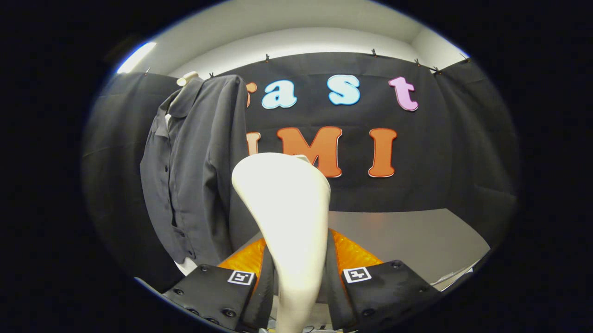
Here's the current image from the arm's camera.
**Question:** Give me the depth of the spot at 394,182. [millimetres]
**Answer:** Somewhere near 828 mm.

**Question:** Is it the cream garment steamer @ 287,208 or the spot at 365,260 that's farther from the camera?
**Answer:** The more distant is the cream garment steamer @ 287,208.

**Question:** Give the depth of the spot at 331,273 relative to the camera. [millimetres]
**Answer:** Maybe 71 mm.

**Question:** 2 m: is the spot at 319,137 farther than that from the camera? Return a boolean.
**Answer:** false

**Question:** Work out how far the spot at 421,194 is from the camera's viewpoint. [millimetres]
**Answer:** It's 790 mm away.

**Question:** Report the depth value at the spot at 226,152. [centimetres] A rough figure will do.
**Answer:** About 24 cm from the camera.

